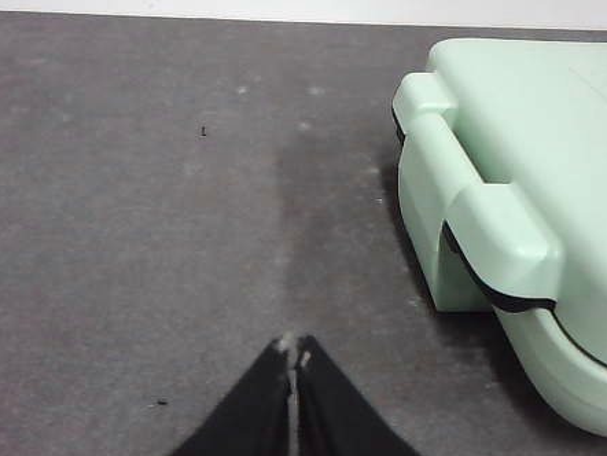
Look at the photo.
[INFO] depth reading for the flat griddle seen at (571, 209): 233 millimetres
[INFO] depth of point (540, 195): 244 millimetres
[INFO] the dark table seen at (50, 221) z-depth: 354 millimetres
